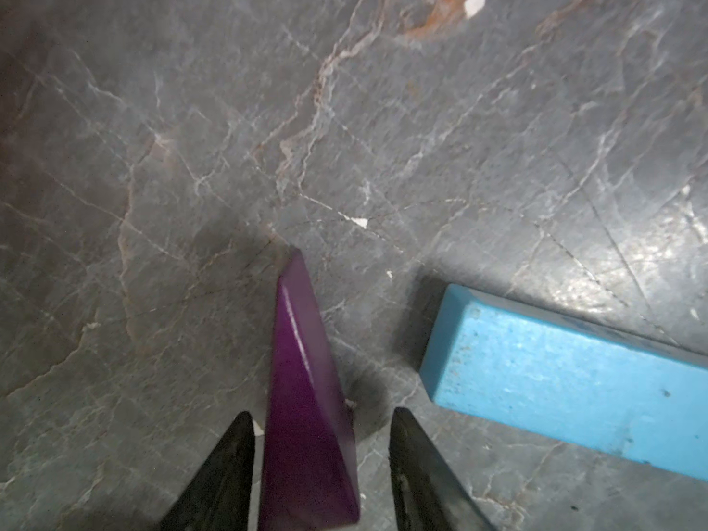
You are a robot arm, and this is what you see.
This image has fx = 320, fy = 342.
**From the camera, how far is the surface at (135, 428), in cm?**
Looks like 10.1 cm.

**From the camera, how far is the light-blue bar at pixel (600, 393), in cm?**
It's 9.0 cm away.

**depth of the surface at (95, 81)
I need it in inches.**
Somewhere near 3.1 in.

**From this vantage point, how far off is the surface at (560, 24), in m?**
It's roughly 0.083 m from the lens.

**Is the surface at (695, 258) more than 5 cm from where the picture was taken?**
Yes

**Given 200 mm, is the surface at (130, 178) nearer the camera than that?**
Yes

